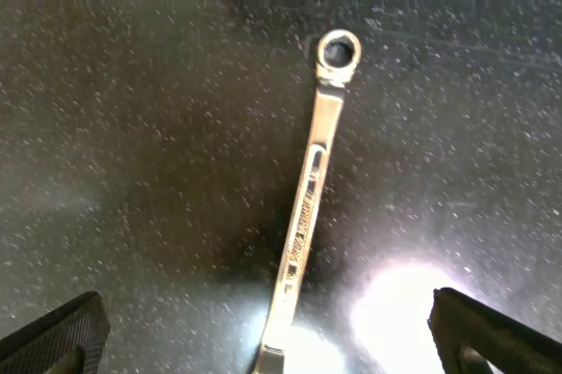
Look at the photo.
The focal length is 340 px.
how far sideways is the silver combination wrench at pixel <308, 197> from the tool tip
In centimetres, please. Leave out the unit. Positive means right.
1.9

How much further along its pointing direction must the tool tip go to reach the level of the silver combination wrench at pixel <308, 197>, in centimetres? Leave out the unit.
8.3

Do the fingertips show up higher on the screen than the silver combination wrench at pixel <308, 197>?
no

